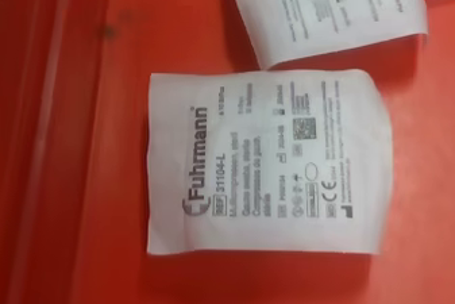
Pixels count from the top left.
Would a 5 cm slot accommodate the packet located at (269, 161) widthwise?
Nope
